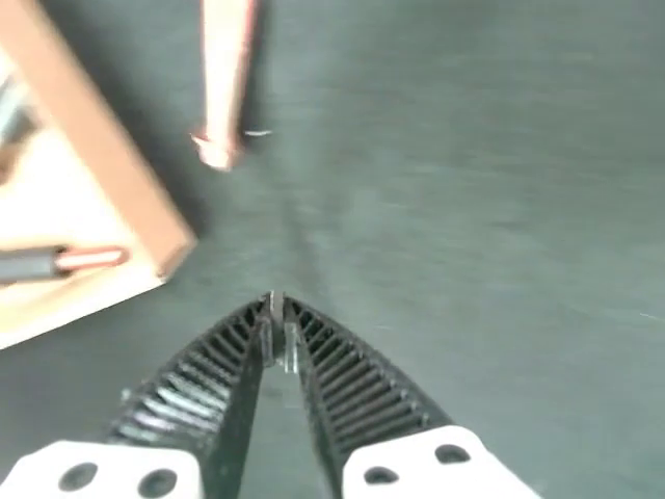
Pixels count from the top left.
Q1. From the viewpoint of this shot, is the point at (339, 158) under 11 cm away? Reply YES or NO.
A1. NO

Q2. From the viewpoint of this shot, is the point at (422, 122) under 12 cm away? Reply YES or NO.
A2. NO

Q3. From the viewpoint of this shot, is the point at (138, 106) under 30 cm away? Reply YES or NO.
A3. YES

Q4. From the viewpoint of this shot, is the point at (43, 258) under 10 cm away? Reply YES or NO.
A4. NO

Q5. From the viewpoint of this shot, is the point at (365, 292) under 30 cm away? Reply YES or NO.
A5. YES

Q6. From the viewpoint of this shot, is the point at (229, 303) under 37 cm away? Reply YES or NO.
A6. YES

